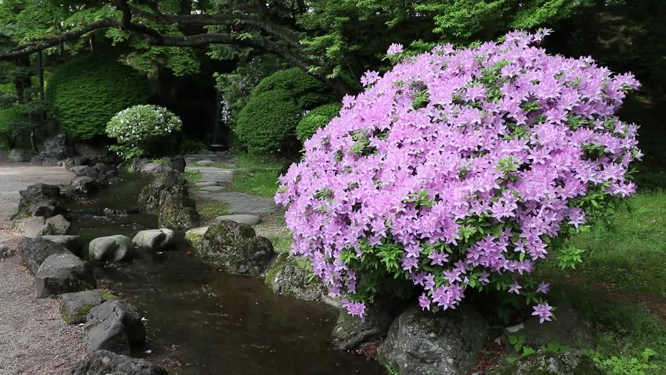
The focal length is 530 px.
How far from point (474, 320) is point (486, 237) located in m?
0.87

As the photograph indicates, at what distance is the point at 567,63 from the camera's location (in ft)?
11.9

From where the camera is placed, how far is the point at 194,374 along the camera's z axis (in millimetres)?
3680

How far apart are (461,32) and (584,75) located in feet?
14.9

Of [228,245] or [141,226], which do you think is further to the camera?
[141,226]

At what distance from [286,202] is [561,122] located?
1999 mm

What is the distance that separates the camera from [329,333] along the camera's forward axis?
4379mm

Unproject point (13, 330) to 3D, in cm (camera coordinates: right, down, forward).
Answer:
(-250, 112, 415)

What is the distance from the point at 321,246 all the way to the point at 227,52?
924 centimetres

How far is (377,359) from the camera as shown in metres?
3.87

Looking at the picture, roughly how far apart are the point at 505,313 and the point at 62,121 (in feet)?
58.4

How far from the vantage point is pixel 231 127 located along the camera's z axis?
1836 centimetres

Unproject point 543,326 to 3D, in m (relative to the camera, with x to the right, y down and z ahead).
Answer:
(1.43, 0.94, 3.61)

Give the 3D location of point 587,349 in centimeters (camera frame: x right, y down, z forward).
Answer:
(168, 107, 350)

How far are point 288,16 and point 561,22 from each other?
20.1ft

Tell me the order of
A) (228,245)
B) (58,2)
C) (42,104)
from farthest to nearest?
(42,104) → (58,2) → (228,245)

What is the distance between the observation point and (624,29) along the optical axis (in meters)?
10.3

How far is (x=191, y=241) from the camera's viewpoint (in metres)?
7.13

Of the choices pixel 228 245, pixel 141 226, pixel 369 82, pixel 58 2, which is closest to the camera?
pixel 369 82

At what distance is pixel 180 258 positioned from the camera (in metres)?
6.50

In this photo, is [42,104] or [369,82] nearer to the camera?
[369,82]

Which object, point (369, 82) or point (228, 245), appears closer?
point (369, 82)

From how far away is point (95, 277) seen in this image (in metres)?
5.73
